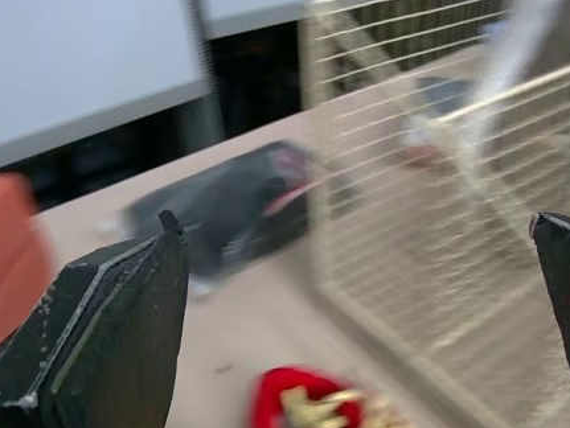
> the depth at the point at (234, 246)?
15.6 inches
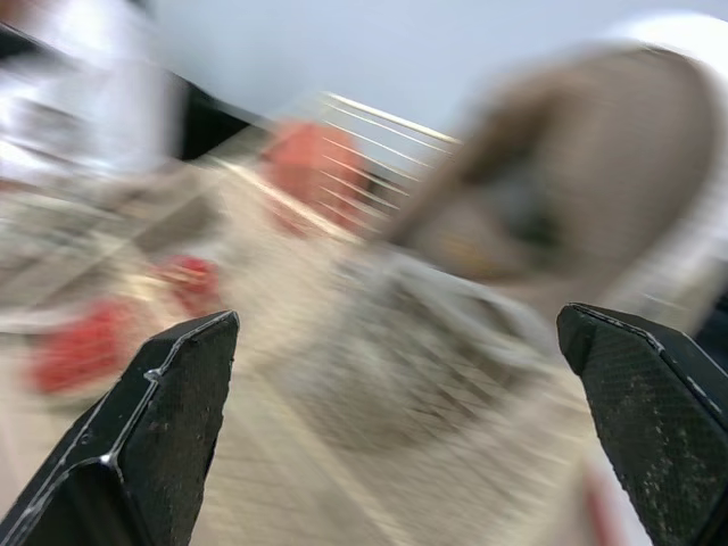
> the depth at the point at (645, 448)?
2.8 inches
